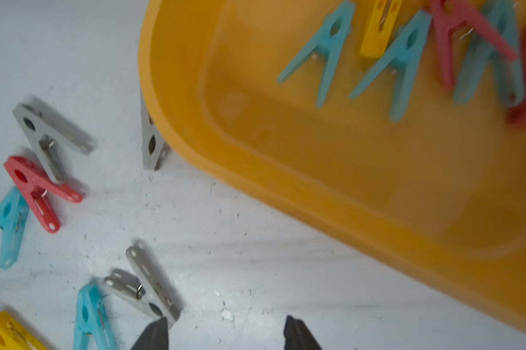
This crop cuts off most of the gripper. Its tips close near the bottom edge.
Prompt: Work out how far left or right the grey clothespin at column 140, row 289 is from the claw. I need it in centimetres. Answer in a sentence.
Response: The off-center distance of the grey clothespin at column 140, row 289 from the gripper centerline is 6.3 cm to the left.

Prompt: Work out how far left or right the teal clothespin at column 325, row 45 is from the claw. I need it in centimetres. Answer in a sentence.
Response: The off-center distance of the teal clothespin at column 325, row 45 from the gripper centerline is 5.6 cm to the right.

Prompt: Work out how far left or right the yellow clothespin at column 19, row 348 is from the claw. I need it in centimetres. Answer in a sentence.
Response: The off-center distance of the yellow clothespin at column 19, row 348 from the gripper centerline is 15.1 cm to the left.

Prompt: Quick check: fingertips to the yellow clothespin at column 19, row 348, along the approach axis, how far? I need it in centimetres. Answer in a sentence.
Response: Ignoring sideways offset, the yellow clothespin at column 19, row 348 is ahead of the fingertips along the tool axis by 6.6 cm.

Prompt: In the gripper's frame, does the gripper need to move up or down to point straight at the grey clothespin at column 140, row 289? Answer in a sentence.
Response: For pointing at the grey clothespin at column 140, row 289, the required vertical shift in gripper coordinates is down.

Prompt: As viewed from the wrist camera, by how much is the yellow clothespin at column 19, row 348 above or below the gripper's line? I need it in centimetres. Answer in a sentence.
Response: From the hand camera's perspective, the yellow clothespin at column 19, row 348 is offset from the gripper centerline by 10.7 cm down.

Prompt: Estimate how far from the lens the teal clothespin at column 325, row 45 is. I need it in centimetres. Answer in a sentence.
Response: The teal clothespin at column 325, row 45 is at a depth of 16.7 cm.

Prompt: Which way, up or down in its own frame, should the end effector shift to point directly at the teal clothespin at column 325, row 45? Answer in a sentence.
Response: In the tool frame, the vertical direction toward the teal clothespin at column 325, row 45 is up.

